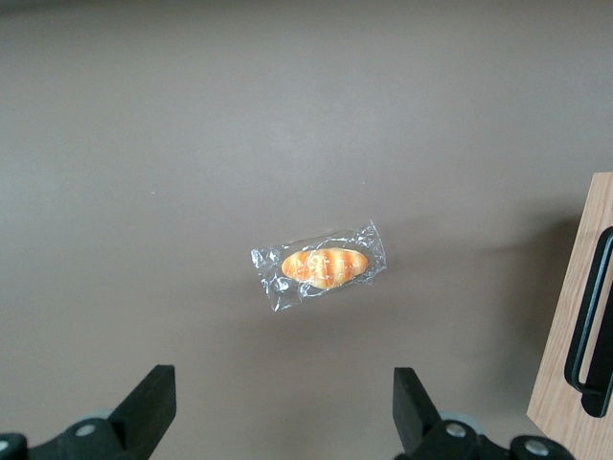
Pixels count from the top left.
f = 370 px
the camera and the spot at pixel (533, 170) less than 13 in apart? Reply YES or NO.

NO.

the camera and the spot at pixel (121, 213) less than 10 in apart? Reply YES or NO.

NO.

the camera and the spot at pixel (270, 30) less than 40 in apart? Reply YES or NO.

YES.

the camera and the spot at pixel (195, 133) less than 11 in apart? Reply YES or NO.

NO.

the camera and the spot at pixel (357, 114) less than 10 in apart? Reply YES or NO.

NO.

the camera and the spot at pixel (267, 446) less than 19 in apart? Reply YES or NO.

NO.

